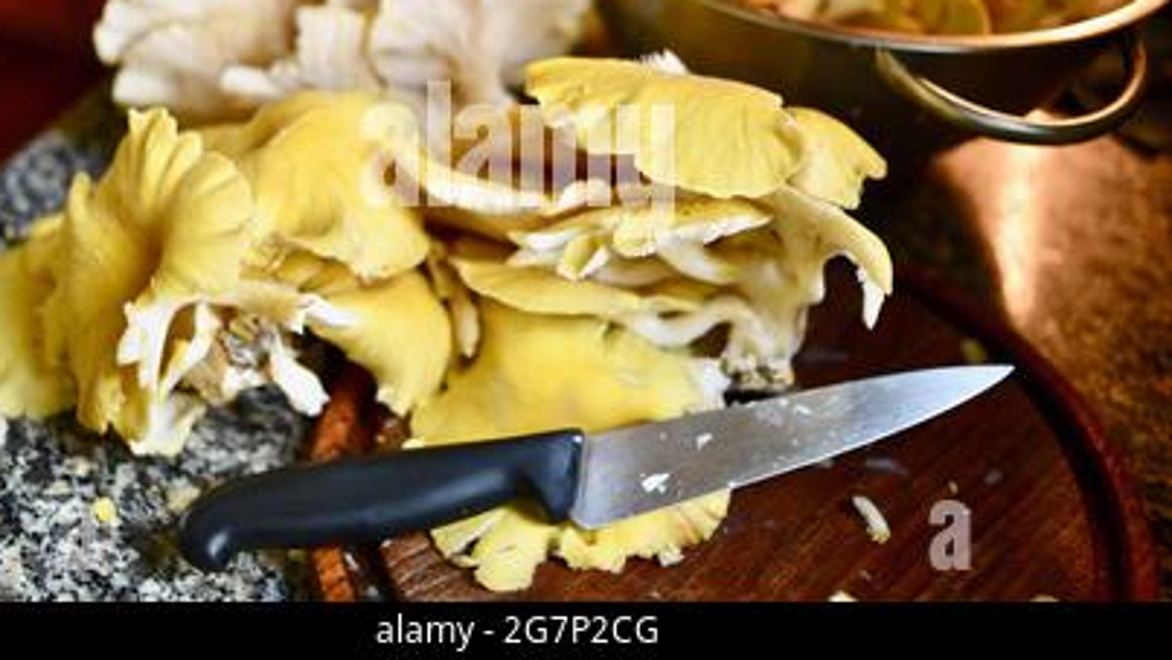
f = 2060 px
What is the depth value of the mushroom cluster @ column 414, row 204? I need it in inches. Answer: ~24.4 in.
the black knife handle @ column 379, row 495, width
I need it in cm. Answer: ~2.3 cm.
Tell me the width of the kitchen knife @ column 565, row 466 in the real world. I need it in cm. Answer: ~2.7 cm.
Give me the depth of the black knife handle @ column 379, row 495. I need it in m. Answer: ~0.570 m.
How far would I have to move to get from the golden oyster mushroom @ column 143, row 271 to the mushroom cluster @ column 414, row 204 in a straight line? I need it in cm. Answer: ~8.2 cm.
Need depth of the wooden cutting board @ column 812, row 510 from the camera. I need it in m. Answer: ~0.631 m.
